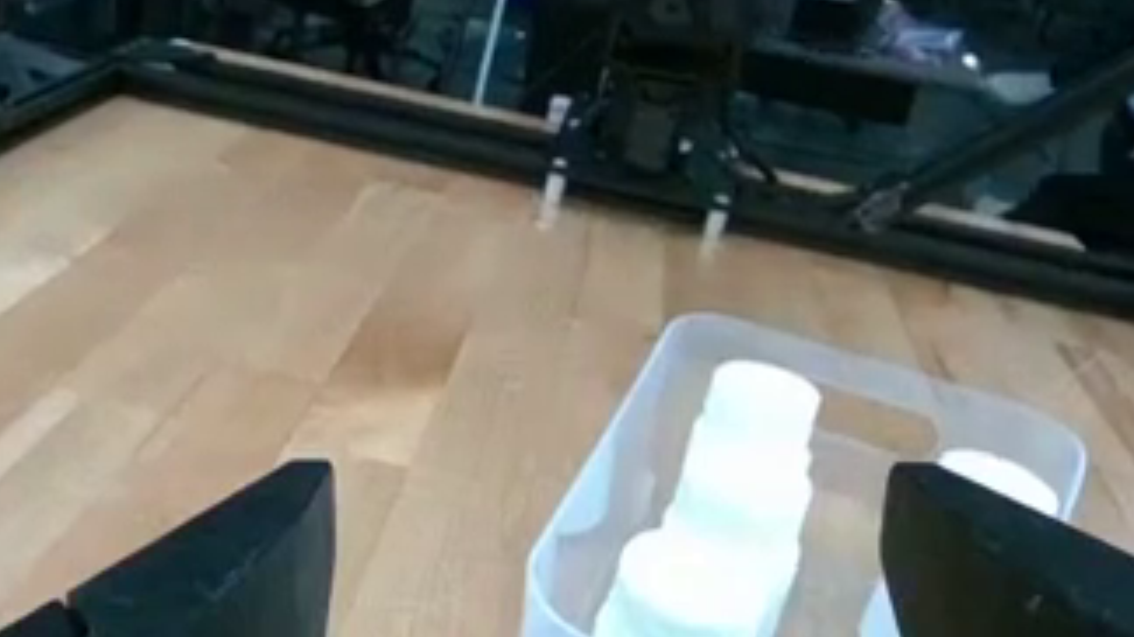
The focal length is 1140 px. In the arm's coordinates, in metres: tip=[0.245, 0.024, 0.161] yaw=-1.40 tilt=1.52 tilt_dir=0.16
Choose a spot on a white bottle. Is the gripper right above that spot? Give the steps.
White bottle: pixel (673, 628)
Spot straight below the gripper: below the image
Offset right in the image ≈ 0.058 m
Offset up in the image ≈ 0.124 m
Image right, in the arm's axes = (cos(yaw), sin(yaw)) = (cos(-1.40), sin(-1.40)) = (0.170, -0.985)
Image up, in the arm's axes = (-sin(yaw), cos(yaw)) = (0.985, 0.170)
Move = offset right × image right + offset up × image up = 0.058 × (0.170, -0.985) + 0.124 × (0.985, 0.170) = (0.132, -0.036) m
Target = tip + move = (0.245, 0.024) + (0.132, -0.036) = (0.377, -0.012) m
Length of the move = √(0.132² + (-0.036)²) = 0.137 m
Lined up (within 0.02 m)? 0.137 ≥ 0.02, so no
